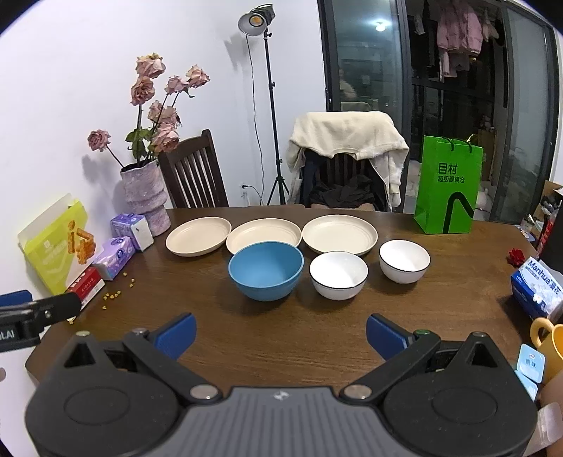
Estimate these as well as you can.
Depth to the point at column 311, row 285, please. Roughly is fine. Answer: About 56 centimeters.
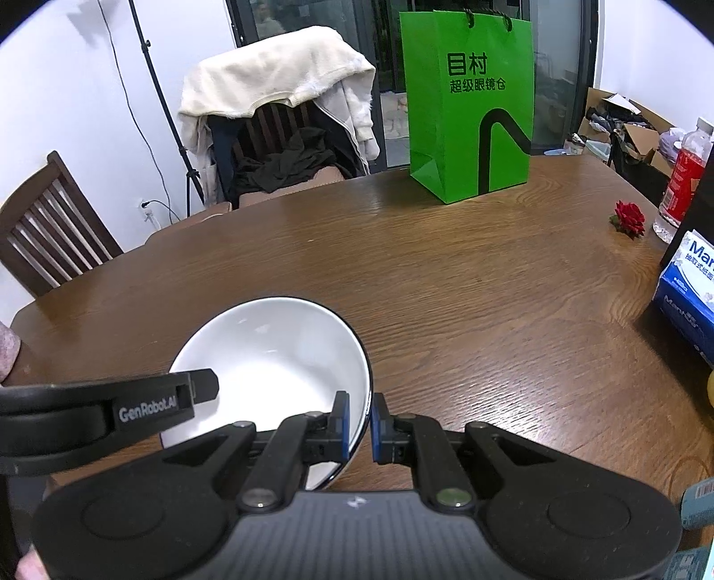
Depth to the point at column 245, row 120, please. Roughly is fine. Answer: About 95 centimeters.
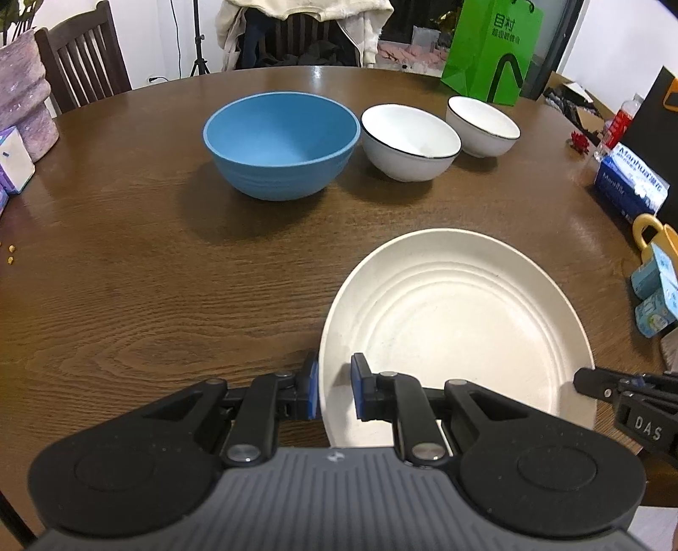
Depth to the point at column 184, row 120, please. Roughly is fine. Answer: About 39 centimeters.
